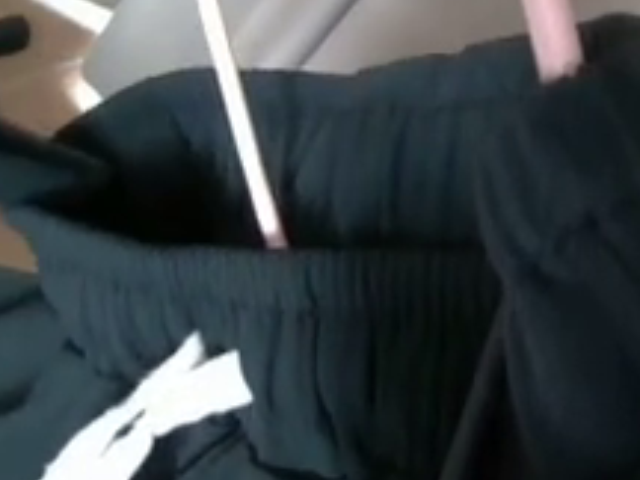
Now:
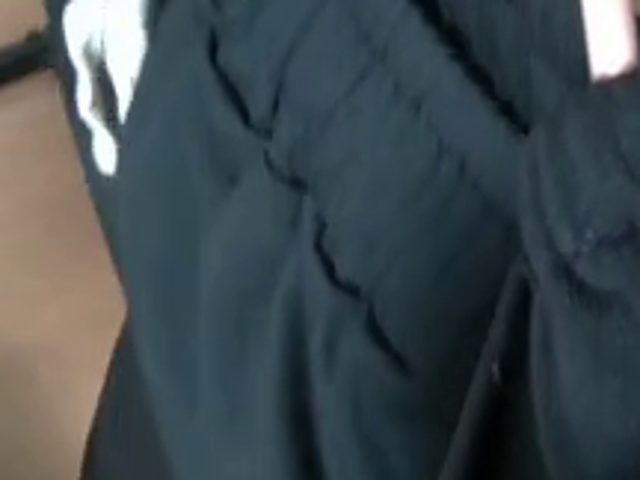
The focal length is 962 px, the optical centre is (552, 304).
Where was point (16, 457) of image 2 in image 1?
out of view
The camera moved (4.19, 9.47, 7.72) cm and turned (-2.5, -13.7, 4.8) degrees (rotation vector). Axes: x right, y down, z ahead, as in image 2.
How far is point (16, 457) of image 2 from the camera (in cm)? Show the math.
In image 1: out of view, so can't triangulate
Estimated depth ≈ 107.2 cm
